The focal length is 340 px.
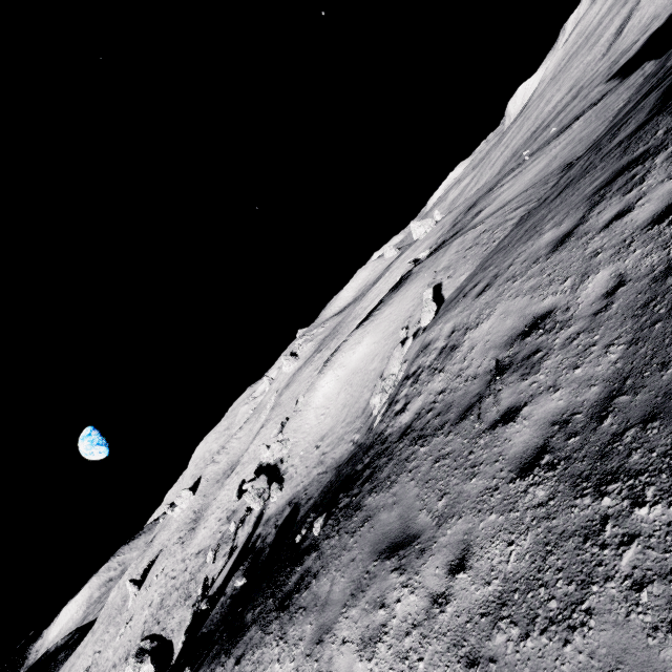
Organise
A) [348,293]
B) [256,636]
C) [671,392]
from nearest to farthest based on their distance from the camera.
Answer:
1. [671,392]
2. [256,636]
3. [348,293]

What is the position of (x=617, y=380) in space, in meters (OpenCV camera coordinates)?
(2.89, 0.46, 3.45)

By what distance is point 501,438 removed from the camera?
4.47m

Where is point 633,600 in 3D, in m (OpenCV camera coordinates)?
(1.82, 1.61, 2.05)

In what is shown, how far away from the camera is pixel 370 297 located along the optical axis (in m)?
37.5

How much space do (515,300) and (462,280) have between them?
20.3 feet

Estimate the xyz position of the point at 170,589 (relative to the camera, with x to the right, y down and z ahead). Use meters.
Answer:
(-17.13, 26.27, 34.81)

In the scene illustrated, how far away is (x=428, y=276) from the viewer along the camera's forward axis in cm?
1578

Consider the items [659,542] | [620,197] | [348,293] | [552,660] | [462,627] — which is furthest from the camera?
[348,293]

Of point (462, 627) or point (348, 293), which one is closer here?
point (462, 627)

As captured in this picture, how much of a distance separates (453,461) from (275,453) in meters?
16.9

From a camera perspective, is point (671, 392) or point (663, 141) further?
point (663, 141)

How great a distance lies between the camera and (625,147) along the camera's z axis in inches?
304

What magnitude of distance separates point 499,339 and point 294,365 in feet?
182

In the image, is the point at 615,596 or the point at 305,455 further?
the point at 305,455

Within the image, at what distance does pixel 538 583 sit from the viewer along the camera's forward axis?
2.73 m

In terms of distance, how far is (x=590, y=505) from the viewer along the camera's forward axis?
107 inches

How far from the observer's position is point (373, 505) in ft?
20.9

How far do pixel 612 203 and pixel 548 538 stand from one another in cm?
627

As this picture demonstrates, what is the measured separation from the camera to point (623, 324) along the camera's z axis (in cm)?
398

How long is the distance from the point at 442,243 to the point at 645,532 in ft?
69.3

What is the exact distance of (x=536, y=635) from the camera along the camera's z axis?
2.48 meters

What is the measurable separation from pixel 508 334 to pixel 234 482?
139ft
